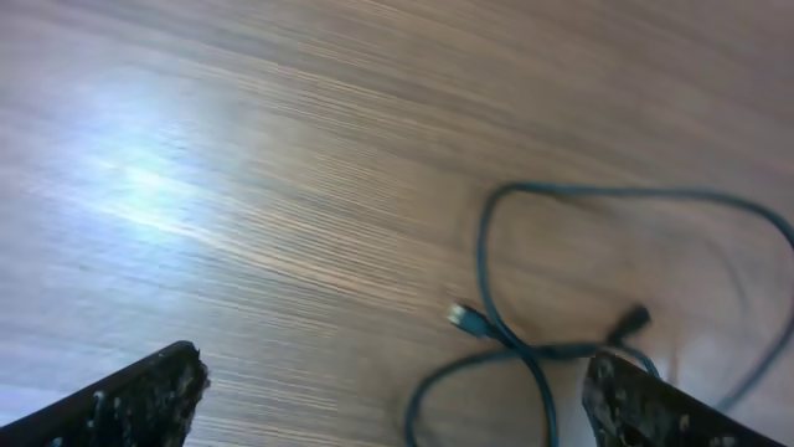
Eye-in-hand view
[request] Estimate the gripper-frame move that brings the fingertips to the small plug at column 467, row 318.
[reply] 4.8 centimeters right, then 10.5 centimeters down, then 14.7 centimeters forward
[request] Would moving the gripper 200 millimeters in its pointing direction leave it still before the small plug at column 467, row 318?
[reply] no
